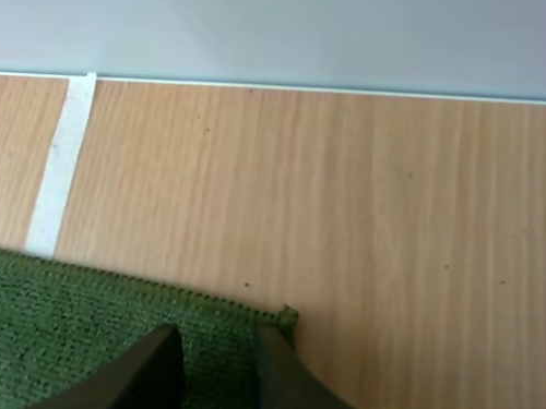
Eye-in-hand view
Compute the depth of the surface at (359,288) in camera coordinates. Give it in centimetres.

12.2

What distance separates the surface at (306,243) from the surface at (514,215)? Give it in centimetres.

5.9

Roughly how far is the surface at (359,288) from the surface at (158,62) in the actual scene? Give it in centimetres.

9.9

